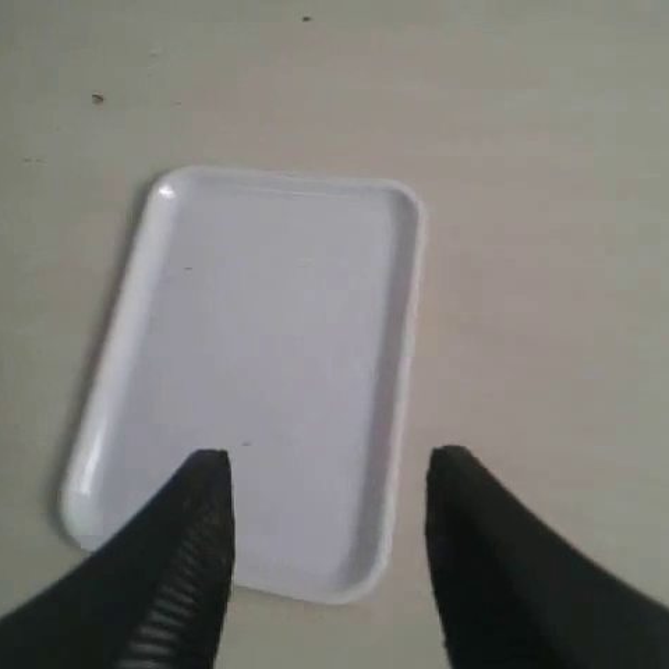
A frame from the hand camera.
Question: i need the depth for the white tray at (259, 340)
Answer: about 0.438 m

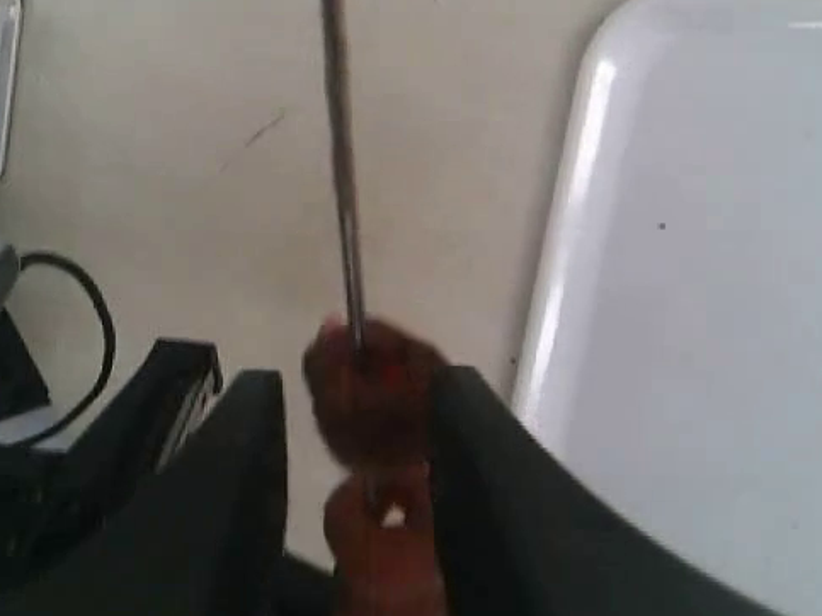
Question: i need the depth for the white tray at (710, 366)
Answer: about 0.256 m

